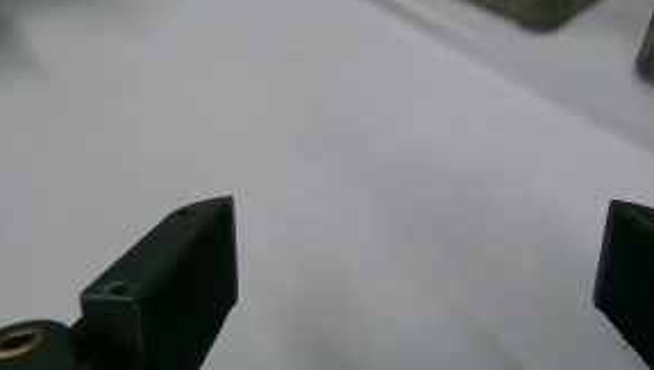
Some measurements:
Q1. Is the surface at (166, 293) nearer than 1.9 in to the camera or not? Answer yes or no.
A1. No

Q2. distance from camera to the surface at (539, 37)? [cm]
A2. Approx. 20.3 cm

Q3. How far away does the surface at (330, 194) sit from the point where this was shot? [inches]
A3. Approx. 6.6 in

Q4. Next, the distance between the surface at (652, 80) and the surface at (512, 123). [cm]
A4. Approx. 5.8 cm

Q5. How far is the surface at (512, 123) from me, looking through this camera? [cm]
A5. Approx. 17.4 cm

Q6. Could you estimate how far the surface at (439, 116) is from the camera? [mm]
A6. Approx. 182 mm

